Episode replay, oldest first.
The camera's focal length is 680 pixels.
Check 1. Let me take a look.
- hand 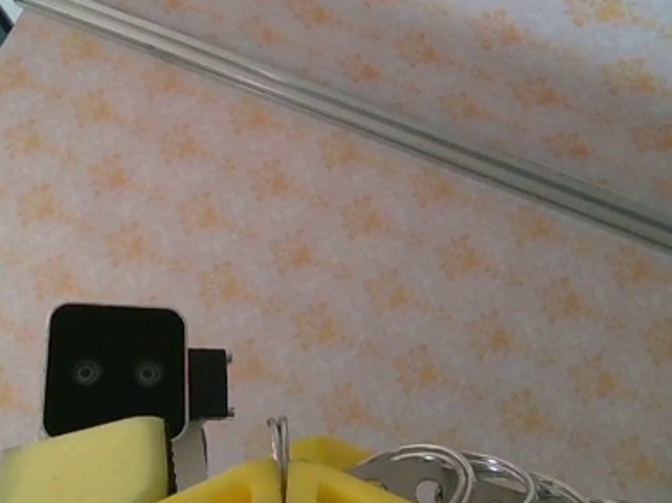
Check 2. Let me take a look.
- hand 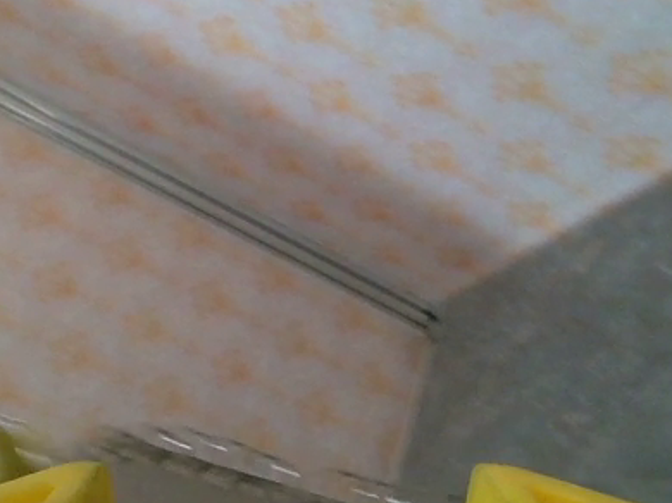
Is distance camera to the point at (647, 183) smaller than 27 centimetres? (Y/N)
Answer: N
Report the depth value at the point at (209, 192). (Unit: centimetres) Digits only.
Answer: 90.4
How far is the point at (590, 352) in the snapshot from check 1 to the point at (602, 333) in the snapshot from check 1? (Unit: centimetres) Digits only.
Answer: 2.7
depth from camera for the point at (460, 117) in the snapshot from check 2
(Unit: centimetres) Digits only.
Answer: 65.0
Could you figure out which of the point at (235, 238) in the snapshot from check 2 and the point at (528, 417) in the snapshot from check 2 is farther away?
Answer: point at (235, 238) in the snapshot from check 2
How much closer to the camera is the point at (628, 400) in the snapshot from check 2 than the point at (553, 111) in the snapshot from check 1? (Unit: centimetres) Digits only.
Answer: 17.4
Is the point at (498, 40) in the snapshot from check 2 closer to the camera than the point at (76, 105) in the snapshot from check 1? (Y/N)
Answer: Y
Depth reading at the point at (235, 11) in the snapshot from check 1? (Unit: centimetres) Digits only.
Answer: 75.2
